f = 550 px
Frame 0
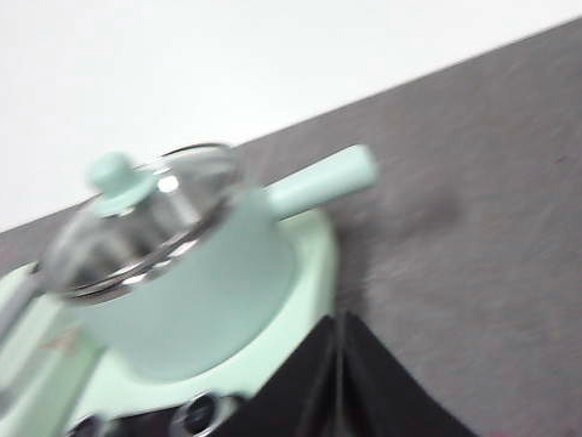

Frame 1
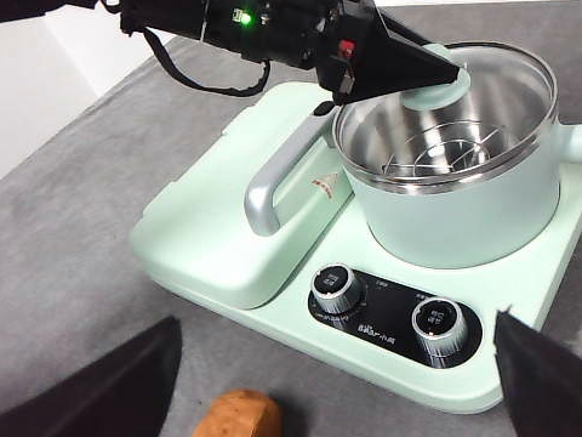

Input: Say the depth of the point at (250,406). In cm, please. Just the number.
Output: 38.9
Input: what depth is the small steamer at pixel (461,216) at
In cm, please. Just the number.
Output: 34.8
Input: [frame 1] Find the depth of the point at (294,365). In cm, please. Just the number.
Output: 45.0
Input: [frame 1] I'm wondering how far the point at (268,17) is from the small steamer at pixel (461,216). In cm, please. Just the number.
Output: 17.2
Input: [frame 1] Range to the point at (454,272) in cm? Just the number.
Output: 38.6
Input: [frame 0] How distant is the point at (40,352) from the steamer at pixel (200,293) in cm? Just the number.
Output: 15.1
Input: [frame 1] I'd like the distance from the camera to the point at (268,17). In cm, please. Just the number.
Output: 31.7
